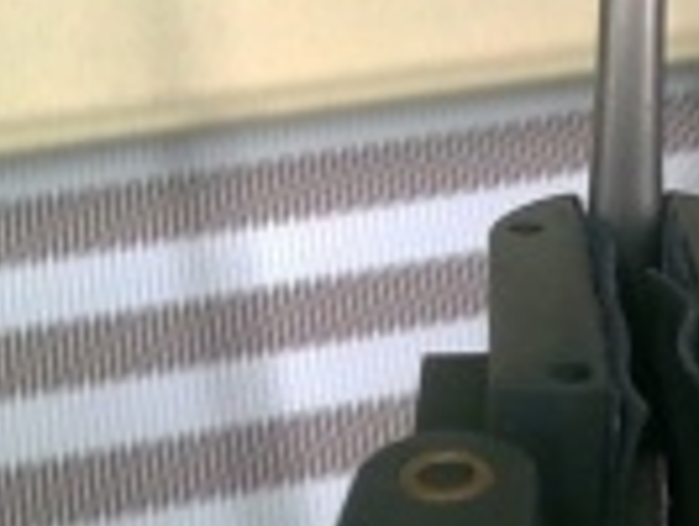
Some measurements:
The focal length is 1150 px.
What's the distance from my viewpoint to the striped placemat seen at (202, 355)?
8.0 in.
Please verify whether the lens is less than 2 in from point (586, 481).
No.
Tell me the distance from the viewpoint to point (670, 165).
8.1 in.
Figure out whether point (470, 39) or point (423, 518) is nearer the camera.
Point (423, 518).
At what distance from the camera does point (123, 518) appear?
7.8 in.
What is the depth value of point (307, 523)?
7.8 in.
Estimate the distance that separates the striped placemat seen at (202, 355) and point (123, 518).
1.2 in.
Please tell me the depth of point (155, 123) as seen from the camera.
7.9 in.
